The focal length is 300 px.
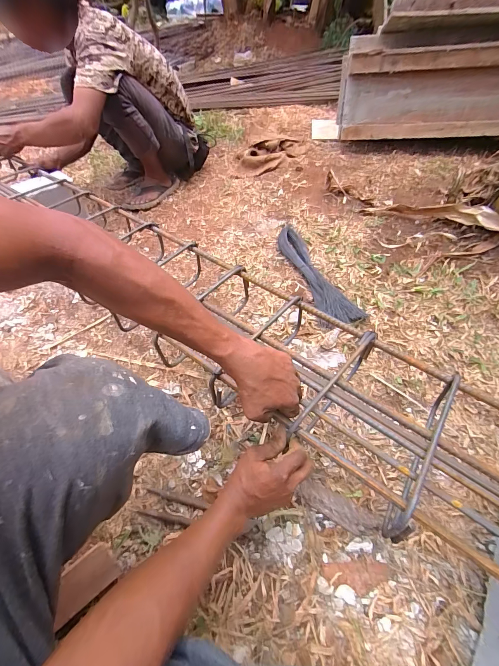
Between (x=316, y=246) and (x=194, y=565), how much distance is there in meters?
0.878

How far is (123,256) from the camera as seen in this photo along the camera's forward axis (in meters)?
0.286

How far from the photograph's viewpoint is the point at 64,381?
0.694 feet

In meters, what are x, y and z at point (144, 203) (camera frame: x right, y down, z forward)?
(-0.407, -0.504, 1.173)

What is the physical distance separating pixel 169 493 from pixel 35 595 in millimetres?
340

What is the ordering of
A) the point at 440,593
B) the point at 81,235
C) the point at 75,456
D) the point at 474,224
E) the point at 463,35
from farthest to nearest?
1. the point at 463,35
2. the point at 474,224
3. the point at 440,593
4. the point at 81,235
5. the point at 75,456

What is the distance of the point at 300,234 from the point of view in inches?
39.21

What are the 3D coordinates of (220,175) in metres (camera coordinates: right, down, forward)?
(-0.122, -0.670, 1.291)

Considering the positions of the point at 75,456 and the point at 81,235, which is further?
the point at 81,235

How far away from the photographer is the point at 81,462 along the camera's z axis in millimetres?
195

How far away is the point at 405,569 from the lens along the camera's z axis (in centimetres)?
46.9

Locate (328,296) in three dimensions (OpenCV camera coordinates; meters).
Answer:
(0.208, -0.097, 0.802)

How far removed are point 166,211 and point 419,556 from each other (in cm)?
122.5

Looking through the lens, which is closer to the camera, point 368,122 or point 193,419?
point 193,419

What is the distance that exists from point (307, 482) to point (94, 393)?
454 mm

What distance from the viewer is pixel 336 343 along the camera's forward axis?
741 millimetres

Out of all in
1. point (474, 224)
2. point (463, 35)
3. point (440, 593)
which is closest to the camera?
point (440, 593)

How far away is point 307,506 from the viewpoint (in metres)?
0.526

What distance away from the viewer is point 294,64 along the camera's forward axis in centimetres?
219.2

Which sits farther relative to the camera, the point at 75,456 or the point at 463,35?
the point at 463,35

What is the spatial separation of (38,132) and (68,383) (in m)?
1.042

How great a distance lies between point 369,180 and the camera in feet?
3.660

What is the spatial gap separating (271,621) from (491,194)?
1.096 meters
